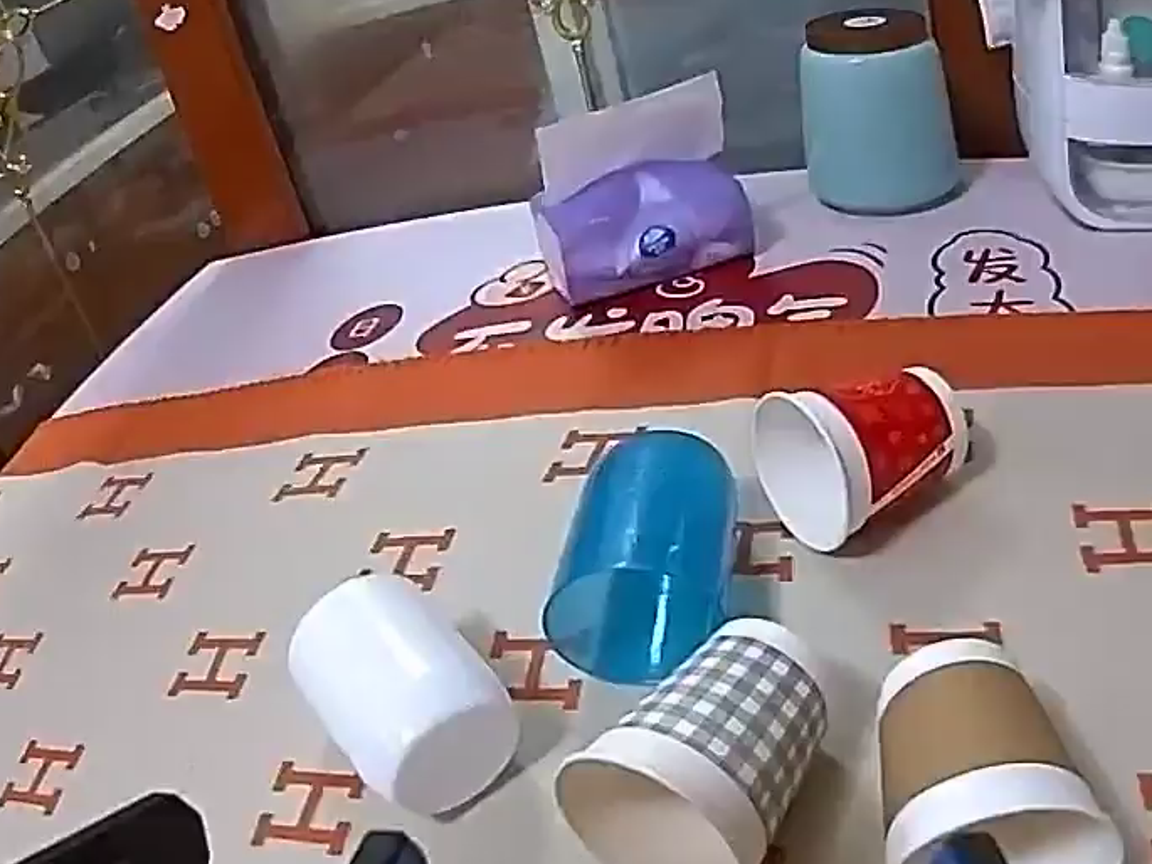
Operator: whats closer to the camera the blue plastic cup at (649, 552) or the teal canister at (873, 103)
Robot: The blue plastic cup.
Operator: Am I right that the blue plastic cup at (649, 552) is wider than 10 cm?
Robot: No.
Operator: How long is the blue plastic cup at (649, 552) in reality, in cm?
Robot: 11.0 cm.
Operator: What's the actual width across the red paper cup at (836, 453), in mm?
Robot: 56 mm.
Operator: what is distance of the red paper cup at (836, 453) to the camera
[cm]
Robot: 41.0 cm.
